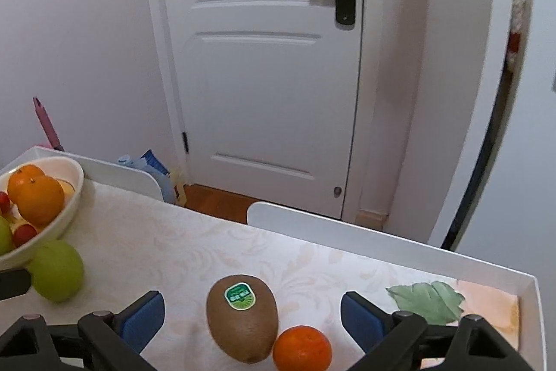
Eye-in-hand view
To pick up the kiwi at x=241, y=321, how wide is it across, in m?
0.049 m

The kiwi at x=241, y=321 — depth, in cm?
20.1 cm

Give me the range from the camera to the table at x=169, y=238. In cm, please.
30.5 cm

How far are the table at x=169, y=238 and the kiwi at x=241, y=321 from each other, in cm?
13.6 cm

